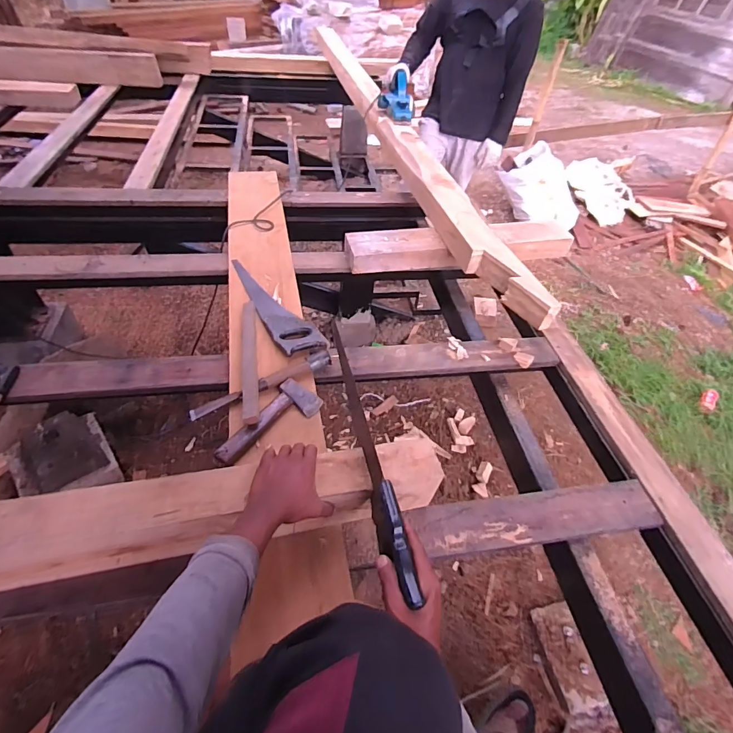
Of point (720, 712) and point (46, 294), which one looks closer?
point (720, 712)

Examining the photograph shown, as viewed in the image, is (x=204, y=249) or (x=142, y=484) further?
(x=204, y=249)

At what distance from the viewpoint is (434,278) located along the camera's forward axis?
150.0 cm

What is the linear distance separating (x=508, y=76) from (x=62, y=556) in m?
2.339

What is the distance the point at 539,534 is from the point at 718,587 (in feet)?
1.020

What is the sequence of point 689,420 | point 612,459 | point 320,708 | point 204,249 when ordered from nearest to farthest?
point 320,708, point 612,459, point 204,249, point 689,420

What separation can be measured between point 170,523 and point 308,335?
0.550 meters

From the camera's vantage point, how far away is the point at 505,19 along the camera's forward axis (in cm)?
169.8

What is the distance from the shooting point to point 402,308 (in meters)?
2.379

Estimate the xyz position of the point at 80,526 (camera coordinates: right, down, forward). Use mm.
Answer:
(-396, 220, 576)

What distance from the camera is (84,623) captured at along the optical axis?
1402 millimetres

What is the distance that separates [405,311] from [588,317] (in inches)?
43.22

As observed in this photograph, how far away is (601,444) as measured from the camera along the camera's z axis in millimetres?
986

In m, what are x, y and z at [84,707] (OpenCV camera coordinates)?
(-0.207, 0.249, 0.312)

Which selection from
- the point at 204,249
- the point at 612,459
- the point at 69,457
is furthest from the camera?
the point at 204,249

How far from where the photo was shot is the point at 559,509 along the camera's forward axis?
828mm

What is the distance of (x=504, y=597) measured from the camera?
1.474 metres

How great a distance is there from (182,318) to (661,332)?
2.748m

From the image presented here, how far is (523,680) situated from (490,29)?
2.503 metres

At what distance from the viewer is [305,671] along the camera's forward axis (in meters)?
0.309

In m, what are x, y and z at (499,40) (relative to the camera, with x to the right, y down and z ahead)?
(0.584, -1.442, 1.734)

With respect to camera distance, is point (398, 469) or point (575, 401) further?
point (575, 401)

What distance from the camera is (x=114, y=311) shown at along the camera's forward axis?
2274mm
